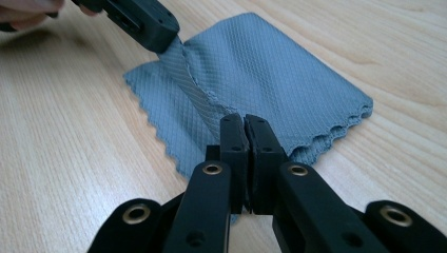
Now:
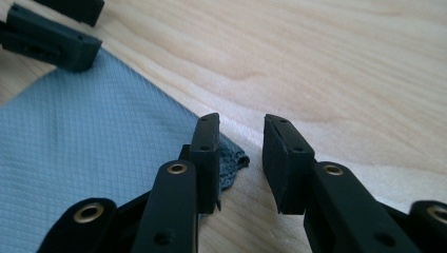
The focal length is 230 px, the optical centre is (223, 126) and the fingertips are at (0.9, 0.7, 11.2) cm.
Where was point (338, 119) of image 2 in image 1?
[444, 107]
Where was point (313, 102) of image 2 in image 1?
[423, 91]
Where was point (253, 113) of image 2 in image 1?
[371, 88]
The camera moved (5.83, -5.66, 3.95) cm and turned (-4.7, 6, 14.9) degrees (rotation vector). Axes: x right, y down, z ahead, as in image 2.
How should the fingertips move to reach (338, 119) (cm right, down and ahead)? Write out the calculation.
Match in image 1: (444, 107)
Lens distortion: small
Corrected for the turn = (444, 107) rotated by (4.7, -6, -14.9) degrees = (392, 41)
Parallax in y = 41 - 119 = -78 px
Pixels from centre = 41 - 126 = -85 px
Depth = (focal length · move down - pixels from centre · move ahead) / parallax = (230 · (-5.66) - (-85) · 3.95) / (-78) = (-1301.8 - (-335.75)) / (-78) = -966.05 / (-78) = 12.4 cm
Right of the camera = (x - centre x) · depth / focal length = (338 - 223) · 12.4 / 230 = 6.2 cm
Down from the camera = (y - centre y) · depth / focal length = (119 - 126) · 12.4 / 230 = -0.4 cm
From the fingertips = (right, down, depth) - fingertips = (6.2, -0.4, 12.4) - (0.9, 0.7, 11.2) = (5.3, -1.1, 1.2) cm
Between the fingers? no
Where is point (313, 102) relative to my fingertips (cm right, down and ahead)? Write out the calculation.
Match in image 1: (423, 91)
Lens distortion: small
Corrected for the turn = (423, 91) rotated by (4.7, -6, -14.9) degrees = (372, 30)
Parallax in y = 30 - 102 = -72 px
Pixels from centre = 30 - 126 = -96 px
Depth = (focal length · move down - pixels from centre · move ahead) / parallax = (230 · (-5.66) - (-96) · 3.95) / (-72) = (-1301.8 - (-379.2)) / (-72) = -922.6 / (-72) = 12.8 cm
Right of the camera = (x - centre x) · depth / focal length = (313 - 223) · 12.8 / 230 = 5.0 cm
Down from the camera = (y - centre y) · depth / focal length = (102 - 126) · 12.8 / 230 = -1.3 cm
From the fingertips = (right, down, depth) - fingertips = (5.0, -1.3, 12.8) - (0.9, 0.7, 11.2) = (4.1, -2.0, 1.6) cm
Between the fingers? no
